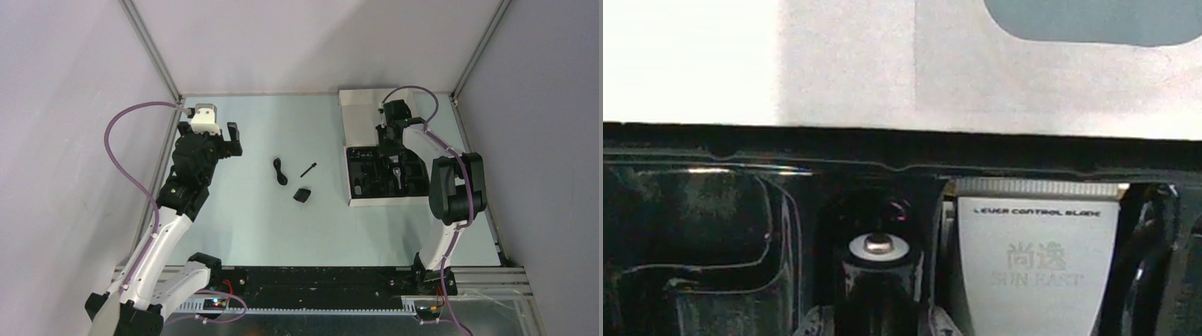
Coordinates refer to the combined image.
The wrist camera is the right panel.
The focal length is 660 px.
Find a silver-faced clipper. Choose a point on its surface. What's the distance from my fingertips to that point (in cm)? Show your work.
Where the fingertips would meet: pixel (880, 319), depth ≈ 14.9 cm
Silver-faced clipper: pixel (1035, 287), depth ≈ 15.7 cm
Ahead = object depth - fingertip depth = 15.7 - 14.9 = 0.8 cm
Right of the fingertips ≈ 3.7 cm
Down from the fingertips ≈ -0.7 cm
Straight-line distance = √(ahead² + right² + down²) = √(0.8² + 3.7² + (-0.7)²) = 3.8 cm
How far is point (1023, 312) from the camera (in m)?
0.157
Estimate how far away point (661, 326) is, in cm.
18.4
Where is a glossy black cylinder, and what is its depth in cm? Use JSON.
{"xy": [879, 310], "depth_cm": 13.5}
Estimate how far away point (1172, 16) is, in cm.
11.9
